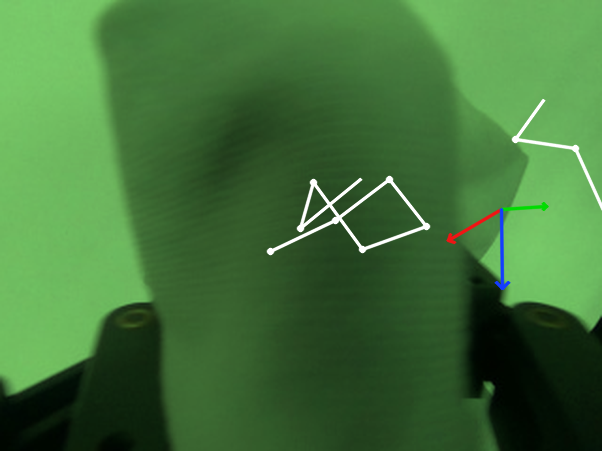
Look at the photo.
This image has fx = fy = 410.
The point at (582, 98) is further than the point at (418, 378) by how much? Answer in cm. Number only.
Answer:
21.0
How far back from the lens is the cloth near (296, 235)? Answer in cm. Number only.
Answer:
6.7
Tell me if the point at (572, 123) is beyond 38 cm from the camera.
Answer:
no
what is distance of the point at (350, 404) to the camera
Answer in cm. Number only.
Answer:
6.2
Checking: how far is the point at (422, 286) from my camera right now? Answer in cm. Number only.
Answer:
6.4
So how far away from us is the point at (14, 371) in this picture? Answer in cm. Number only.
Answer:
21.5
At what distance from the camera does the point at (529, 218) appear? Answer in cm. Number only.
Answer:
26.2
